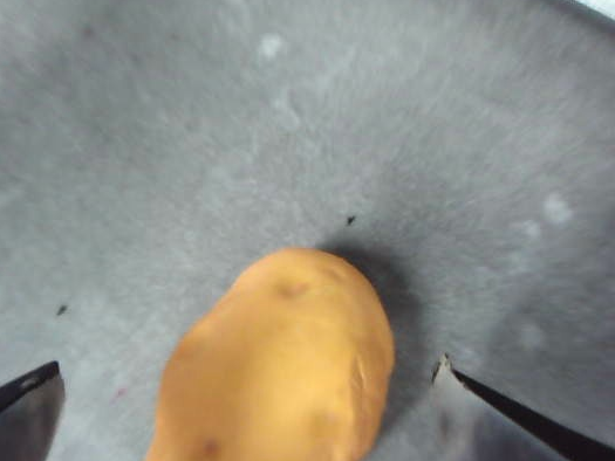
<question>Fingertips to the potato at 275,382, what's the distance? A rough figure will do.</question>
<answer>About 1 centimetre.</answer>
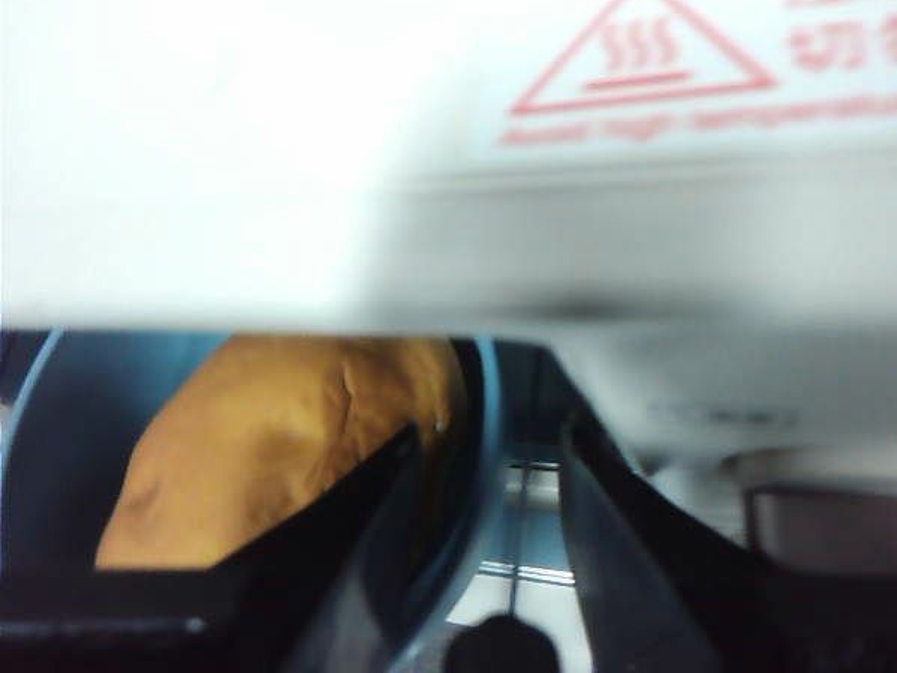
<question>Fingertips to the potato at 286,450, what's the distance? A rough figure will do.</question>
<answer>About 4 centimetres.</answer>
